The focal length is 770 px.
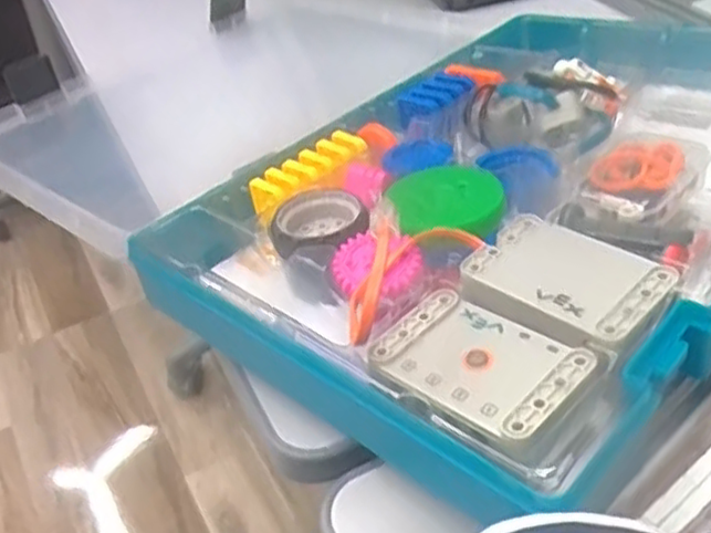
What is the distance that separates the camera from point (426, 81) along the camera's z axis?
49.9cm

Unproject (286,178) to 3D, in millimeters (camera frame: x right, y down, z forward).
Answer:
(-38, -49, 428)

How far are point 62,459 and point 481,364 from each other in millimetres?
997

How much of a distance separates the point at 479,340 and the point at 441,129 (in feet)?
0.661

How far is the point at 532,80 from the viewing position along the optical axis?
0.470m

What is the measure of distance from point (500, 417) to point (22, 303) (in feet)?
4.016

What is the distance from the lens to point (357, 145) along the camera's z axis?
17.71 inches

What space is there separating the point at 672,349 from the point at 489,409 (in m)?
0.073

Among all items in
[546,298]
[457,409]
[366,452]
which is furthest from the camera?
[366,452]

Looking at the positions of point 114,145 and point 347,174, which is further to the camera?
point 114,145

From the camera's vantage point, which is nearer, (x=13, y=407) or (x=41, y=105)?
(x=41, y=105)

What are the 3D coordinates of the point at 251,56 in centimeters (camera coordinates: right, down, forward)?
(-9.8, -19.8, 72.1)

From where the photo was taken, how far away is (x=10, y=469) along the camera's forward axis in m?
1.070

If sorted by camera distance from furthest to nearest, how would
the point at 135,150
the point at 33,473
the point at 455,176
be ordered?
the point at 33,473, the point at 135,150, the point at 455,176

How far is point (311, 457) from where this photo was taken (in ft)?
1.139

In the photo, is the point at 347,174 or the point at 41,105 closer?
the point at 347,174

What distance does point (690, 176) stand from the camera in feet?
1.213

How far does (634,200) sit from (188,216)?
0.728ft

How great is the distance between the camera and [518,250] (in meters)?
0.329

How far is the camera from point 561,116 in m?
0.424

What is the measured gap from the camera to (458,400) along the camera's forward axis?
0.896 ft

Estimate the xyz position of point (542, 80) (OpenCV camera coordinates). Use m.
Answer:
(0.115, -0.114, 0.472)

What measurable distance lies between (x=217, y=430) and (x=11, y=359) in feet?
1.300
